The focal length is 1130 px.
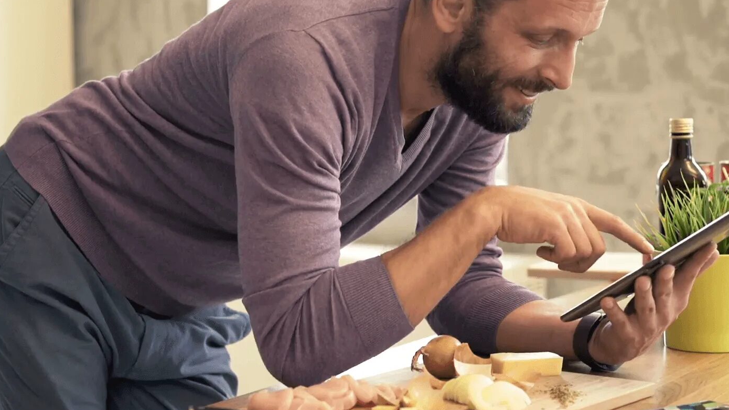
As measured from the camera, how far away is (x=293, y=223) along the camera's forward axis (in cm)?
120

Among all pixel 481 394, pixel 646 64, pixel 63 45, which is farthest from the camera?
pixel 63 45

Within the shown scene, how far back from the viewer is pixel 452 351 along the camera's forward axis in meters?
1.27

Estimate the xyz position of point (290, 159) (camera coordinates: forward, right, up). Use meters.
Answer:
(1.21, -0.08, 0.05)

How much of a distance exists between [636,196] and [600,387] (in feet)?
7.30

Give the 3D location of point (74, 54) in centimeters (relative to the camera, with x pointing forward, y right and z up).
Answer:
(422, -110, 57)

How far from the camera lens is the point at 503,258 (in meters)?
3.44

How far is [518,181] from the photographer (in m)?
3.51

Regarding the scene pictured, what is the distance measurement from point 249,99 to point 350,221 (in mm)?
452

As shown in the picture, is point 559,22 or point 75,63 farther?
point 75,63

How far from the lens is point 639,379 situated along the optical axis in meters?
1.35

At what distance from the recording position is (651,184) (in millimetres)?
3357

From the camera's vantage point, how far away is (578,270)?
1.33 metres

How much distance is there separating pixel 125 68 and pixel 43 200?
267 cm

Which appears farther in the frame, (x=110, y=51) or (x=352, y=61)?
(x=110, y=51)

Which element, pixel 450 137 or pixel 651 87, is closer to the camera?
pixel 450 137

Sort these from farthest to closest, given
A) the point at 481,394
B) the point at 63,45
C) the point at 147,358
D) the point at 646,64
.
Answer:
the point at 63,45 → the point at 646,64 → the point at 147,358 → the point at 481,394

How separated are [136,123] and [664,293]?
2.31 ft

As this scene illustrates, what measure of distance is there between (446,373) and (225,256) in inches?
16.0

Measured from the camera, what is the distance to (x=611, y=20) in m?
3.34

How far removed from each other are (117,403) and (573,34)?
2.69ft

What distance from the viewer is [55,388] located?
4.83 ft

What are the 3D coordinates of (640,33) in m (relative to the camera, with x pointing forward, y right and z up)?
(3.32, 0.80, 0.50)
